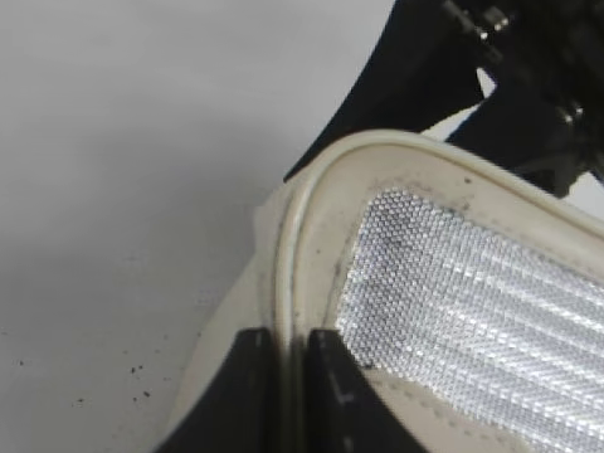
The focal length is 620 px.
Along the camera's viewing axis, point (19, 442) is 0.230 m out.
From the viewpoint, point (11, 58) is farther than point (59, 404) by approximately 0.048 m.
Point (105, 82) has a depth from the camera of 0.293 m.
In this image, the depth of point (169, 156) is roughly 0.286 m.
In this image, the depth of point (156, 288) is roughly 0.263 m.
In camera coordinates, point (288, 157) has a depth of 0.301 m.
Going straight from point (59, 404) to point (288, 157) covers 0.148 m.
